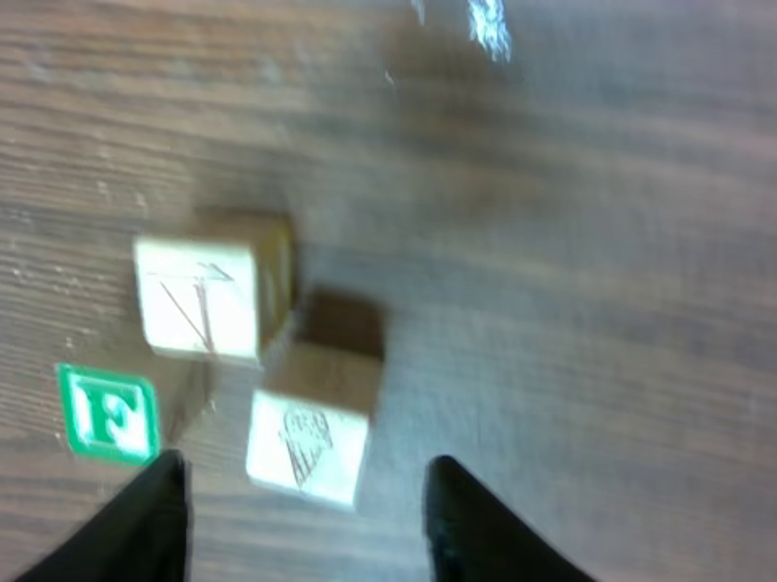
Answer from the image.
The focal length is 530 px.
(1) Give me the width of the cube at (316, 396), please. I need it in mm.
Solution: 30 mm
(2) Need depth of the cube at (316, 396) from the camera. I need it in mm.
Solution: 132 mm
